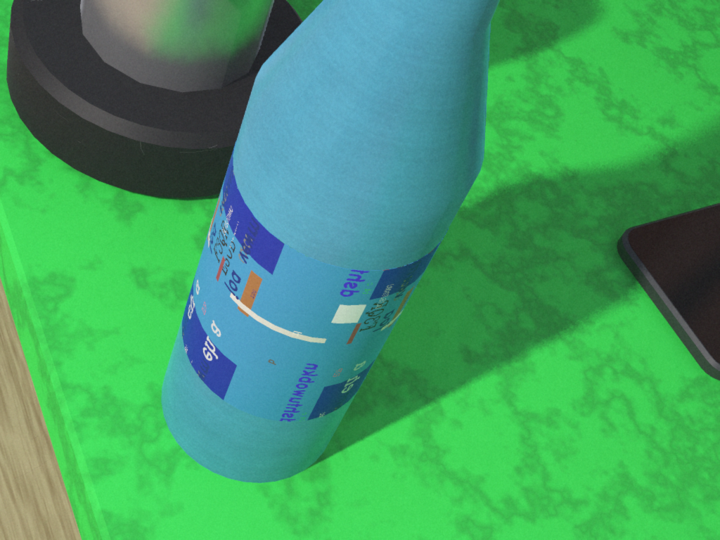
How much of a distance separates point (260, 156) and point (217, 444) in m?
0.117

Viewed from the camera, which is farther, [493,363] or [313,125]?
[493,363]

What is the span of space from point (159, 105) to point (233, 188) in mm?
131

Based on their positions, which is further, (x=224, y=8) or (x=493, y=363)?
(x=493, y=363)

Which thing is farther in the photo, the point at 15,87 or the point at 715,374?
the point at 715,374

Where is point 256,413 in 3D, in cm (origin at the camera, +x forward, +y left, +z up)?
(33.3, 3.0, -4.2)

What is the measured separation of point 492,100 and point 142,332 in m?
0.213

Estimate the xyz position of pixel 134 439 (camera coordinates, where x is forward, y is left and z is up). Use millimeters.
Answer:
(363, 72, -54)

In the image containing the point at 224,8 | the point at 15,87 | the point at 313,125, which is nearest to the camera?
the point at 313,125

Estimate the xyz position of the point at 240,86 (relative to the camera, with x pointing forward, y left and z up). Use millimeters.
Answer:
(425, 45, 69)

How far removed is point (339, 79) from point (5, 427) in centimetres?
90.2

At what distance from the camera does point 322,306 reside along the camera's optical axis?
0.291m

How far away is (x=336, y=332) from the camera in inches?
11.85

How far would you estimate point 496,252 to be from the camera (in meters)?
0.461

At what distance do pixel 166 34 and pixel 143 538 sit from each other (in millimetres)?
170

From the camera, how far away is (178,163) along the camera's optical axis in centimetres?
40.9

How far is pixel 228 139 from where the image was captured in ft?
1.343

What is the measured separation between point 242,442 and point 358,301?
79 millimetres

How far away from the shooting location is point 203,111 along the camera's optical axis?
411 mm

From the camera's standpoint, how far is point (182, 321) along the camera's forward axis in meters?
0.346

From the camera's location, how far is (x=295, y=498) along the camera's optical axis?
0.367 meters

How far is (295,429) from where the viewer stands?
342 millimetres

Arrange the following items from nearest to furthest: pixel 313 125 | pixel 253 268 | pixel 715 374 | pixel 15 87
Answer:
pixel 313 125
pixel 253 268
pixel 15 87
pixel 715 374
